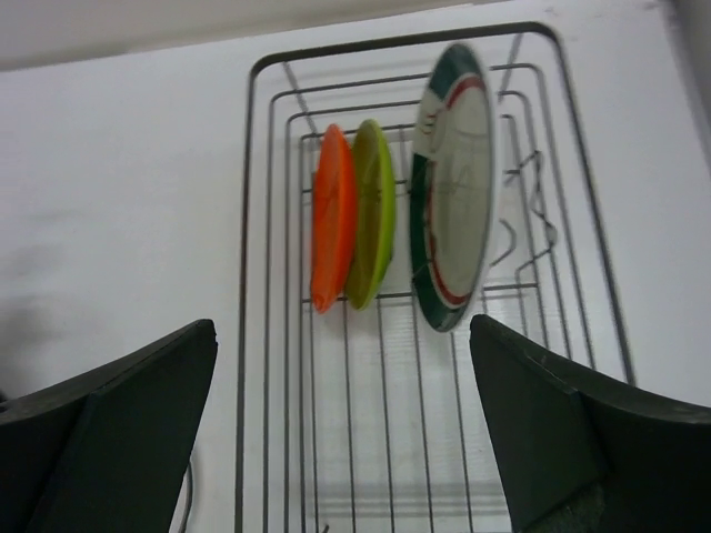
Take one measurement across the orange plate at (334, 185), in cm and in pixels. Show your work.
Real size ≈ 13.2 cm
Edges: (333, 304), (337, 127)
Size in the image = √((337 - 333)² + (304 - 127)²) = 177 px
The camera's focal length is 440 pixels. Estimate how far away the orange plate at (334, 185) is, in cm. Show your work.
Depth = focal length · real size / size in the image = 440 · 13.2 / 177 = 32.8 cm
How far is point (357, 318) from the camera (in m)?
0.41
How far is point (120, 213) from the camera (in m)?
0.47
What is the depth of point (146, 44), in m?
0.54
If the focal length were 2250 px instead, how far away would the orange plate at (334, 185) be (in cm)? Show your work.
Depth = focal length · real size / size in the image = 2250 · 13.2 / 177 = 167.8 cm
